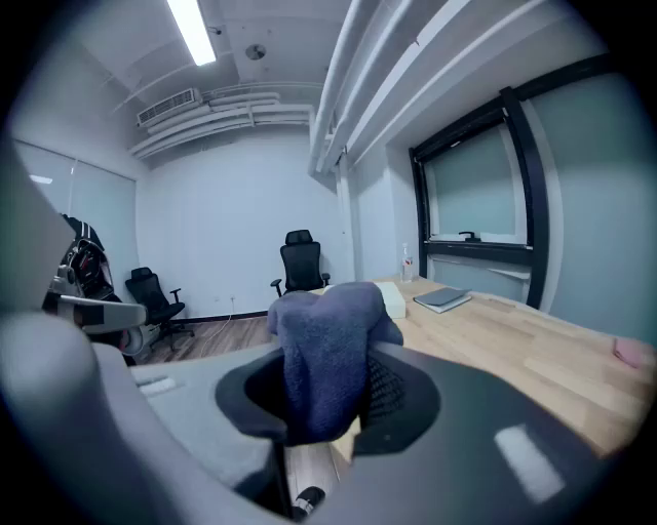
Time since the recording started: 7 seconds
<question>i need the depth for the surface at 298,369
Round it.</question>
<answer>7 centimetres</answer>
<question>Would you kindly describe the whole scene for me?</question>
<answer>This is a wide, fisheye view of a room with white walls, exposed ceiling pipes and a wood-look floor. Black office chairs stand towards the back, and a light wooden table runs along the right side near a dark-framed window. In the foreground, a dark gripper is holding a fuzzy blue-grey cloth.</answer>
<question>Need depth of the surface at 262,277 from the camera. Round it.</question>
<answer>211 centimetres</answer>
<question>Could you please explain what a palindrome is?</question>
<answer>A palindrome is a word or phrase that reads the same forwards and backwards, such as "level".</answer>
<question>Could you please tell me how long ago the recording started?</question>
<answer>7 seconds</answer>
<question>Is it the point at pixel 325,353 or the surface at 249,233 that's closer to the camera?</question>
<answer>the point at pixel 325,353</answer>
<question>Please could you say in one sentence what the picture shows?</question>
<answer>The picture shows a gripper holding up a soft cloth beside a wooden table in an office-like room.</answer>
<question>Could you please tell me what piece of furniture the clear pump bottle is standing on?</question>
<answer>The wooden table</answer>
